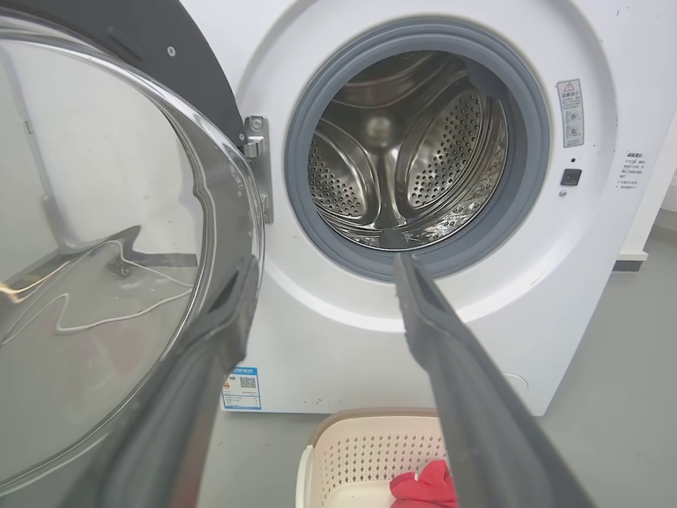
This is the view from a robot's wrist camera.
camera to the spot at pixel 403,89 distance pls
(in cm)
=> 75.0 centimetres
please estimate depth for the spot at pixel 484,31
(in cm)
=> 37.6 centimetres
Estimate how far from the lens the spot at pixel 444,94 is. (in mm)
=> 756 millimetres
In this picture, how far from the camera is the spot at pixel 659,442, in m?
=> 0.648 metres
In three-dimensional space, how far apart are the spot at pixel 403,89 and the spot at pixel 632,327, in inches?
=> 34.7 inches
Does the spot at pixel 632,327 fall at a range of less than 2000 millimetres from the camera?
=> yes
